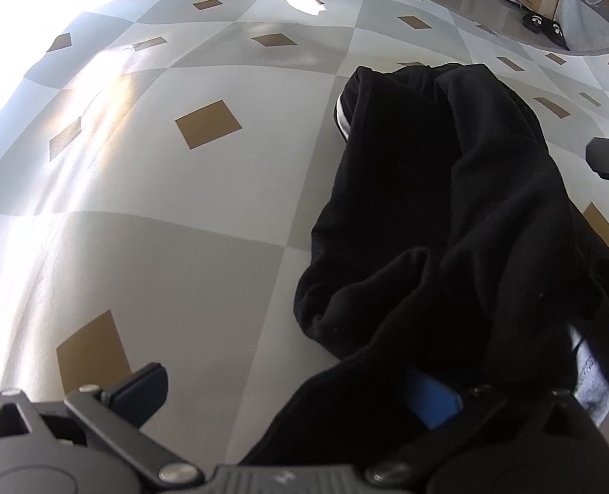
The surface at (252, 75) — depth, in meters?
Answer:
0.301
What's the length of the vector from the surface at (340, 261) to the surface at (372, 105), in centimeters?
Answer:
9.0
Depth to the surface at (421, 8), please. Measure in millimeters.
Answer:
528
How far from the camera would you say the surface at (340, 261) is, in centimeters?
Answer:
16.3
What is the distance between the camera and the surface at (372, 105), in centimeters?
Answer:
18.5
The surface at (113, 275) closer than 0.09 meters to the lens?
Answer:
Nope
